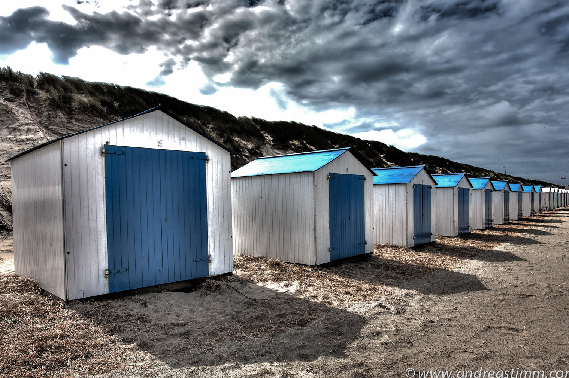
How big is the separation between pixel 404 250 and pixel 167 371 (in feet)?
34.1

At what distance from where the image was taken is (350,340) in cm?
475

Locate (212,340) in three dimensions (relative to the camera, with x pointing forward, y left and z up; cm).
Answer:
(475, 96, -201)

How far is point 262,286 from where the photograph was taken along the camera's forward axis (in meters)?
7.51

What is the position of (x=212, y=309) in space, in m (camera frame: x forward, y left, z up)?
(6.04, 1.20, -2.04)

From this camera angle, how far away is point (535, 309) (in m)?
5.98

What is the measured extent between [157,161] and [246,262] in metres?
4.06

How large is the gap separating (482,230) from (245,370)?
65.1 feet

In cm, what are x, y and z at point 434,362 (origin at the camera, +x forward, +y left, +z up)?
(400, -169, -196)

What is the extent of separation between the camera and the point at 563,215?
3374 centimetres

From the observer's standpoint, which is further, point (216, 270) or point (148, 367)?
point (216, 270)

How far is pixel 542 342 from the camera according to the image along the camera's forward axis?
4521 millimetres

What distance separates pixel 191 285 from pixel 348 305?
3.05 meters

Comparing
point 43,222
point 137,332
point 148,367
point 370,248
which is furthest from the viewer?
point 370,248

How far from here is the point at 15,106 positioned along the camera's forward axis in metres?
16.3

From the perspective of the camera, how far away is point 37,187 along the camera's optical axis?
646 cm

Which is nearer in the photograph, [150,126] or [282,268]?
[150,126]

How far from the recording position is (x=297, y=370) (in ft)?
12.8

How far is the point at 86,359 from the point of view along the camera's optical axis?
4.13 metres

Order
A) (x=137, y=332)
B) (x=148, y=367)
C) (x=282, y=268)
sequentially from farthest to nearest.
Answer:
(x=282, y=268) > (x=137, y=332) > (x=148, y=367)

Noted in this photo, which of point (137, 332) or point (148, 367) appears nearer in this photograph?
point (148, 367)

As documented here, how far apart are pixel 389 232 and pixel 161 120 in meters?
9.73

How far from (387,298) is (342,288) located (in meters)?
1.02
